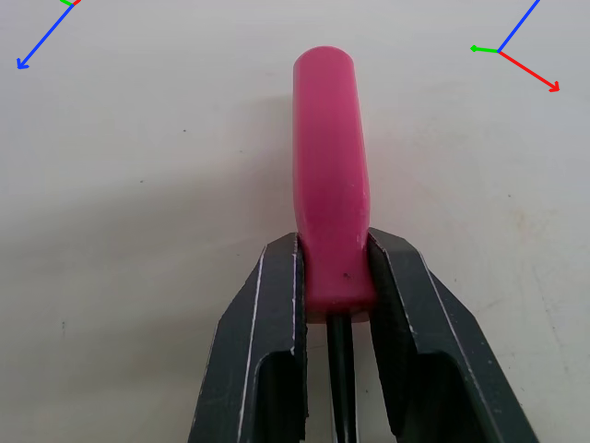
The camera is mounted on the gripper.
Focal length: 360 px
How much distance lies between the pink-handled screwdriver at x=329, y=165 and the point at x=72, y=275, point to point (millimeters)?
81 millimeters.
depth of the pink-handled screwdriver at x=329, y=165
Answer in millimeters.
95 millimeters.
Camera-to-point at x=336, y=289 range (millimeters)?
78 millimeters.
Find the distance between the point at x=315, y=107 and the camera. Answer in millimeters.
104 millimeters.
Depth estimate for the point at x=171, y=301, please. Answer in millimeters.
95 millimeters.
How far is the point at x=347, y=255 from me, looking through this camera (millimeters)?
83 millimeters.
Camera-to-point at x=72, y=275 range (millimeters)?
103 millimeters.
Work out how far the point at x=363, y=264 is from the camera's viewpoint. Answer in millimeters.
82 millimeters.
